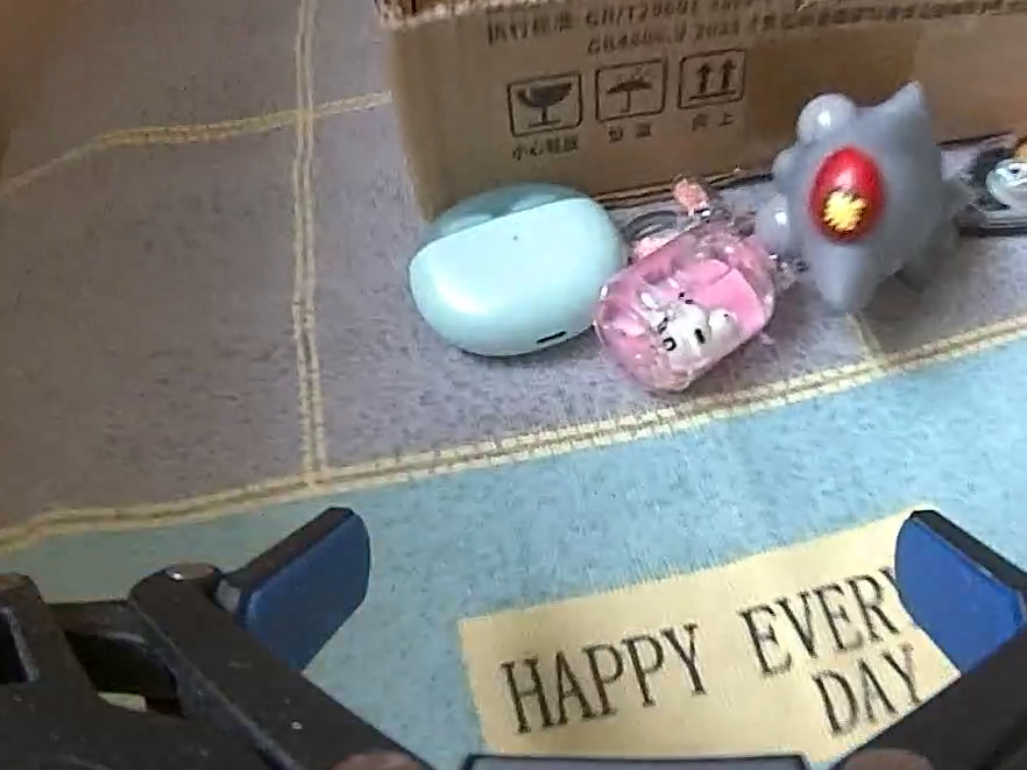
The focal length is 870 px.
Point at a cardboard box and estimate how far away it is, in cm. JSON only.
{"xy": [760, 80], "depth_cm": 23.9}
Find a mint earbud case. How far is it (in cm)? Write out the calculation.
Position in the image: (516, 267)
Opposite edges: (414, 304), (622, 234)
Size in pixels = sqrt((622 - 414)^2 + (304 - 234)^2) = 219 px
Real size ≈ 5.8 cm
Depth = focal length * real size / size in pixels = 870 * 5.8 / 219 = 23.0 cm
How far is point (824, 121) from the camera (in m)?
0.202
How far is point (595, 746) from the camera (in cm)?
16.8
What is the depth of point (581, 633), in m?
0.184
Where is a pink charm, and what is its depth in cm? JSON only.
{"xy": [685, 316], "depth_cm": 21.1}
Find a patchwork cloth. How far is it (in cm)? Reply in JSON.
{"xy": [178, 255], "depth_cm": 24.4}
